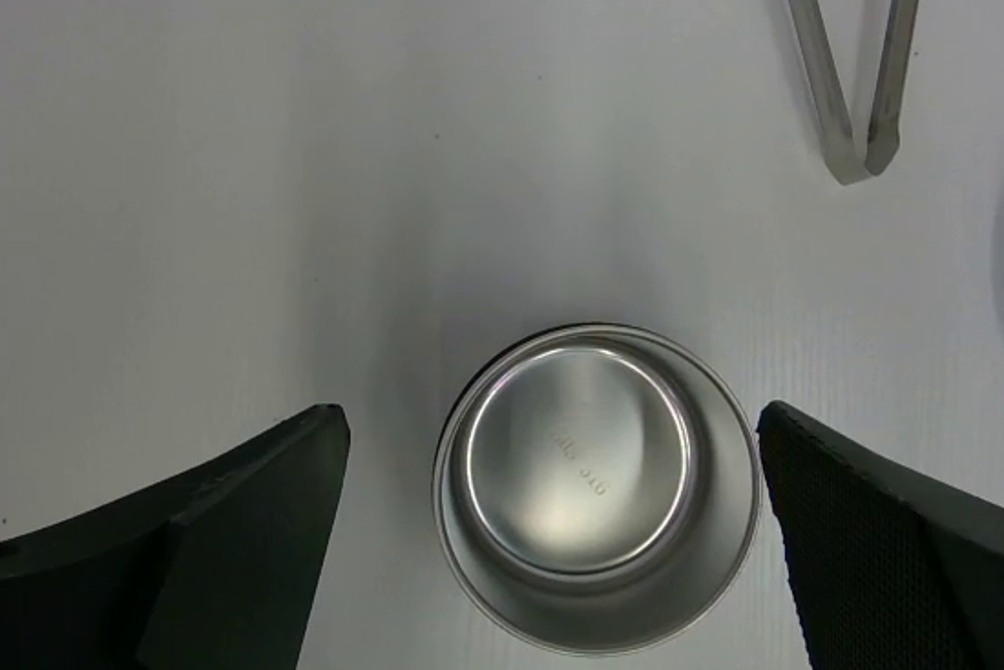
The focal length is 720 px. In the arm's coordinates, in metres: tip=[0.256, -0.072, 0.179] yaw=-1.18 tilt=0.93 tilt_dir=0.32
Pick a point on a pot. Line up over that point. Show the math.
Pot: pixel (597, 484)
Where the gripper would land: (514, 396)
Offset right in the image ≈ 0.037 m
Offset up in the image ≈ -0.039 m
Image right, in the arm's axes = (cos(yaw), sin(yaw)) = (cos(-1.18), sin(-1.18)) = (0.381, -0.925)
Image up, in the arm's axes = (-sin(yaw), cos(yaw)) = (0.925, 0.381)
Move = offset right × image right + offset up × image up = 0.037 × (0.381, -0.925) + (-0.039) × (0.925, 0.381) = (-0.022, -0.049) m
Target = tip + move = (0.256, -0.072) + (-0.022, -0.049) = (0.234, -0.121) m
Length of the move = √((-0.022)² + (-0.049)²) = 0.054 m
Lined up before moving (within 0.02 m)? 0.054 ≥ 0.02, so no
